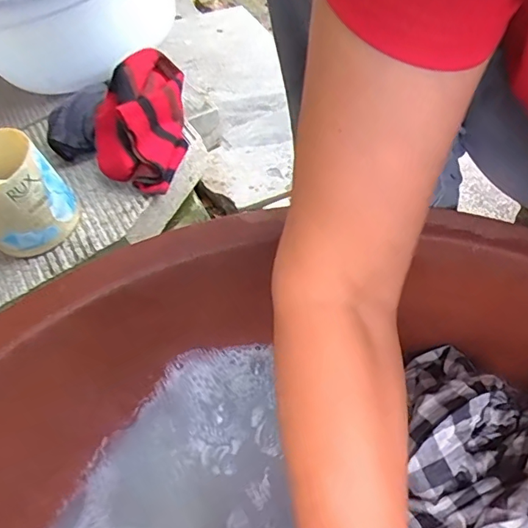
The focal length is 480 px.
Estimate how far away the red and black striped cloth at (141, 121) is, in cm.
59.3
